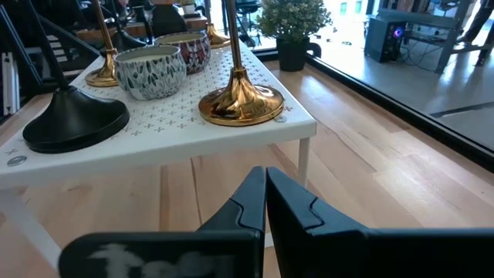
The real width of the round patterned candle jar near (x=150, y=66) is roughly 56 millimeters.
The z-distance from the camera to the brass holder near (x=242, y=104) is 175 millimeters.
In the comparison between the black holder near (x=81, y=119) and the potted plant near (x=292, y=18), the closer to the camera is the black holder.
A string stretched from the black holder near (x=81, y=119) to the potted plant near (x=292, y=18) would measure 514 millimeters.
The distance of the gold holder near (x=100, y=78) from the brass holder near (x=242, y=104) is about 175 millimeters.
